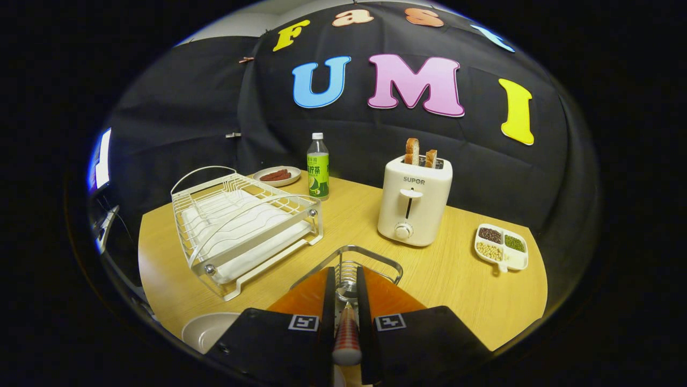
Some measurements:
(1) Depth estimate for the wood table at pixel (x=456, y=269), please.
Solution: That's 25.2 cm.
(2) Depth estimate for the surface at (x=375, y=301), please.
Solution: That's 8.7 cm.
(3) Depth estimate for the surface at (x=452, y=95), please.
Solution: That's 40.9 cm.
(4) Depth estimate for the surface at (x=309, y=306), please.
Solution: That's 8.1 cm.
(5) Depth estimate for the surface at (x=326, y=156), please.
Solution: That's 45.3 cm.
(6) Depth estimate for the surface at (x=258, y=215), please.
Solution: That's 39.8 cm.
